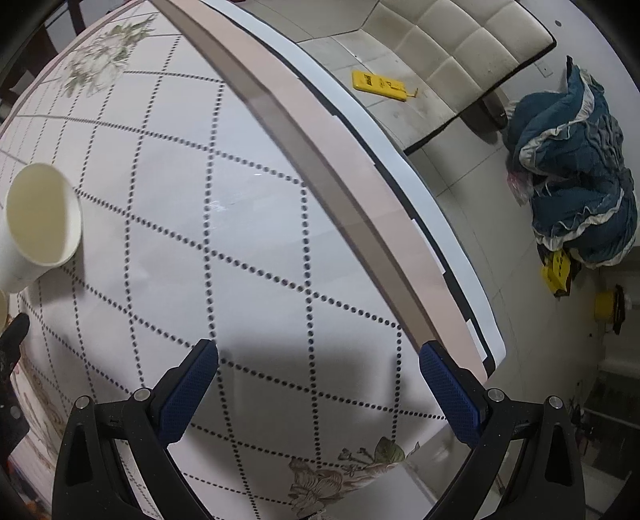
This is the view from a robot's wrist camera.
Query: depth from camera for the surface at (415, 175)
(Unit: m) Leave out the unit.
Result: 0.153
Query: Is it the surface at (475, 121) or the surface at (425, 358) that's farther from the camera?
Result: surface at (475, 121)
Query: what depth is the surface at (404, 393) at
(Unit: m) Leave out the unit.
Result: 0.152
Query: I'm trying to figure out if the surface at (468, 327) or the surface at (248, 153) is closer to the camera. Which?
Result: surface at (248, 153)
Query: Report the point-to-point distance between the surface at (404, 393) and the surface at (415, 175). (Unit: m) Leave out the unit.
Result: 0.154
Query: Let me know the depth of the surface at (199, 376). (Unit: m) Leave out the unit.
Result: 0.088
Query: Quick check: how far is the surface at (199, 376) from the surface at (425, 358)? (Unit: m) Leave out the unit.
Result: 0.102
